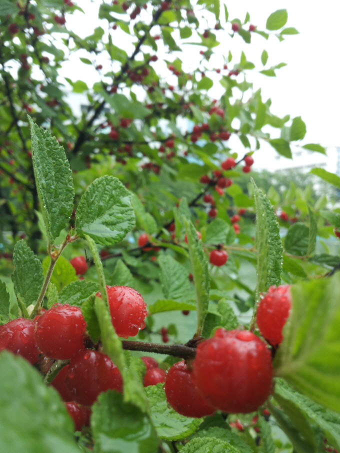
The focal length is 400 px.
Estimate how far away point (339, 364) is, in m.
0.052
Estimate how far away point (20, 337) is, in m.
0.079
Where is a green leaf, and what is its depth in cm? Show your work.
Pixel: (51, 180)
Endpoints: (29, 116), (57, 236)
Span in the image = √((57 − 29)² + (236 − 116)²) = 123 px
True span ≈ 2.5 cm
Distance = focal length × true span / span in the image = 400 × 2.5 / 123 = 8.1 cm
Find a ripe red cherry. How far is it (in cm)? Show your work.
Pixel: (231, 376)
Endpoints: (216, 330), (250, 411)
Span in the image = √((250 − 216)² + (411 − 330)²) = 88 px
True span ≈ 1.4 cm
Distance = focal length × true span / span in the image = 400 × 1.4 / 88 = 6.4 cm
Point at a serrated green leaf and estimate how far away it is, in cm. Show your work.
Pixel: (266, 244)
Endpoints: (252, 180), (269, 286)
Span in the image = √((269 − 252)² + (286 − 180)²) = 107 px
True span ≈ 2.0 cm
Distance = focal length × true span / span in the image = 400 × 2.0 / 107 = 7.5 cm
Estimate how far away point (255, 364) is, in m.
0.061
